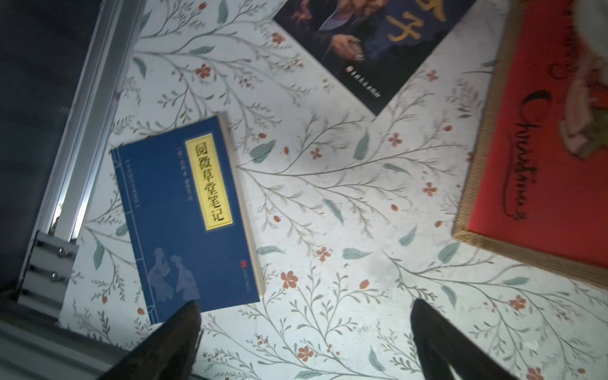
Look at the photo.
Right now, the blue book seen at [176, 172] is 8.0 in from the gripper tips.
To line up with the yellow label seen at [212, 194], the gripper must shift left.
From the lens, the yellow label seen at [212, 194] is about 8.8 in away.
